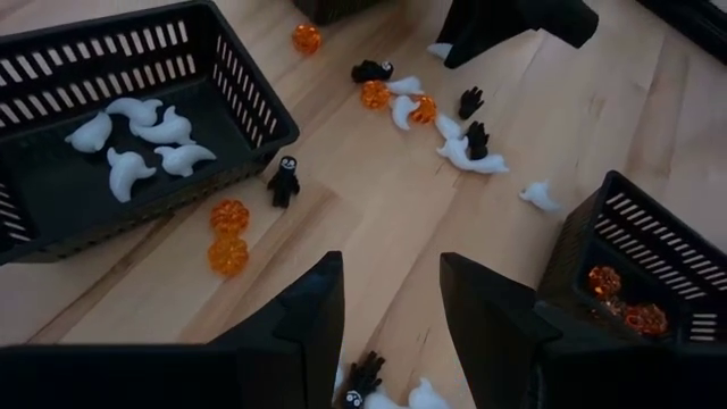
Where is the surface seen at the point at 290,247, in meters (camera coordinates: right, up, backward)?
(-0.049, -0.025, -0.236)

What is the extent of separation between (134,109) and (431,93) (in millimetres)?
227

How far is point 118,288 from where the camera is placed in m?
0.200

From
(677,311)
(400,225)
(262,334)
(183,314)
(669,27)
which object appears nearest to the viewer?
(262,334)

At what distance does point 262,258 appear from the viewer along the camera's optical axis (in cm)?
22.8

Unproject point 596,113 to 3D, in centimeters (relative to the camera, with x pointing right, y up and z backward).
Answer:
(24.2, 9.9, -38.2)

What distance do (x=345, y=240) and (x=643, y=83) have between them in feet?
1.383

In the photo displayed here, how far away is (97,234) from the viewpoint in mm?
186

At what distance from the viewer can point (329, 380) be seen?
8.3 cm

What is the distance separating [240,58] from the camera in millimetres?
222

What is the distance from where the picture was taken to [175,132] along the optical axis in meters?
0.231

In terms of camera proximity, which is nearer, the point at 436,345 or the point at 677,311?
the point at 436,345

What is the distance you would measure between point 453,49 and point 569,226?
0.176m

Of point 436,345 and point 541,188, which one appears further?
point 541,188

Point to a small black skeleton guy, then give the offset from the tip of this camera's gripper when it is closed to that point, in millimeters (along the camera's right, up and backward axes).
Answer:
[284, 181], offset (-64, 37, -133)

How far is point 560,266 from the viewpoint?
26.0 centimetres

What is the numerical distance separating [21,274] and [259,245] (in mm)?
121

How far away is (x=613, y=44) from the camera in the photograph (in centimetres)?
44.3
